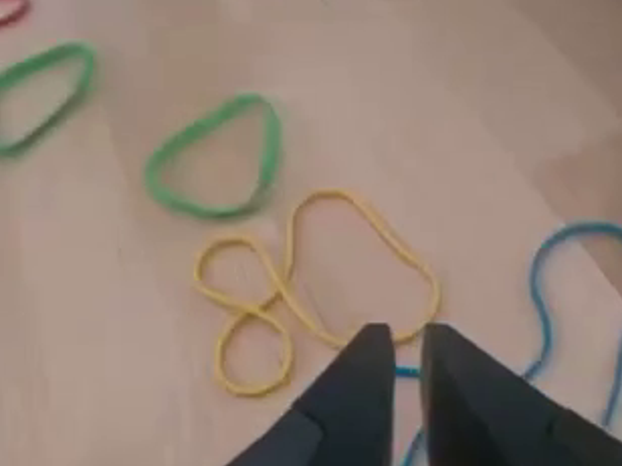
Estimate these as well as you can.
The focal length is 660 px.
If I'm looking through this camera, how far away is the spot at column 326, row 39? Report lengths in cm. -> It's about 30.3 centimetres away.
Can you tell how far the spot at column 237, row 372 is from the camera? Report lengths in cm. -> Its depth is about 21.8 centimetres.
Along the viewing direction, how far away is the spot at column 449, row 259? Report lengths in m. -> Close to 0.229 metres.
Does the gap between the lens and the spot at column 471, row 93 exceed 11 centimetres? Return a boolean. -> True
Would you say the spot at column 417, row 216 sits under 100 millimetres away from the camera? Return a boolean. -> False
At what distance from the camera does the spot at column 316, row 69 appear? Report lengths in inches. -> It's roughly 11.5 inches from the lens.
